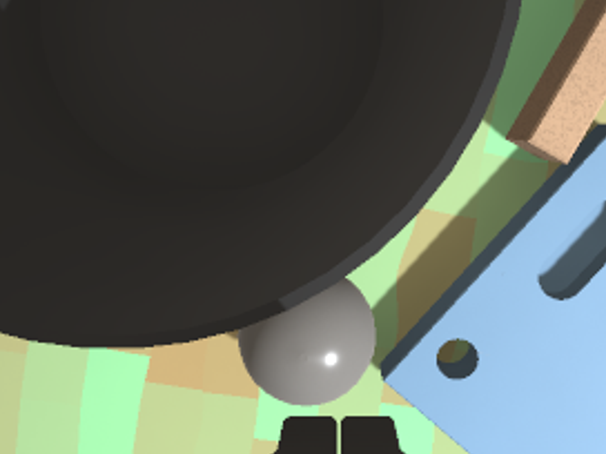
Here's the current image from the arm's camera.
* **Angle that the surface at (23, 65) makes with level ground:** 75°
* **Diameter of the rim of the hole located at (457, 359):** 1.4 cm
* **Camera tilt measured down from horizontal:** 81°
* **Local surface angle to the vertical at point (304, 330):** 69°
